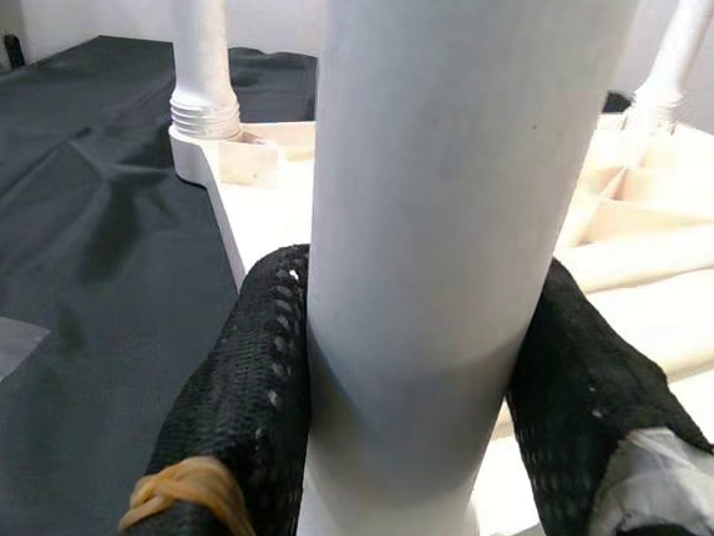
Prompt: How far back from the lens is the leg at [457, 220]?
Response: The leg at [457, 220] sits about 55 millimeters away.

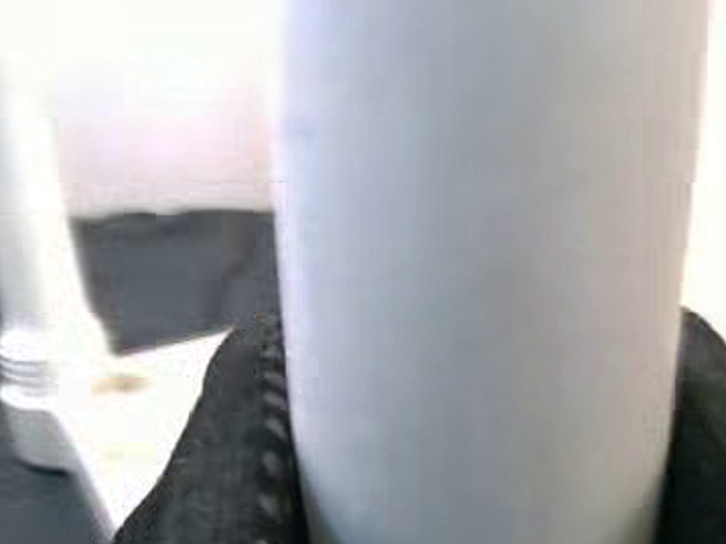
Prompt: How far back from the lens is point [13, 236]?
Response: Point [13, 236] sits about 366 millimeters away.

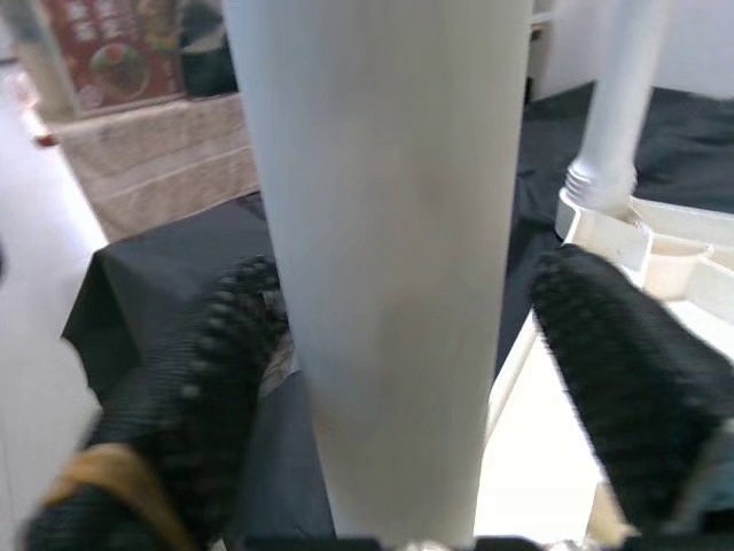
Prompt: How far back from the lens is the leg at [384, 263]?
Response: The leg at [384, 263] sits about 65 millimeters away.

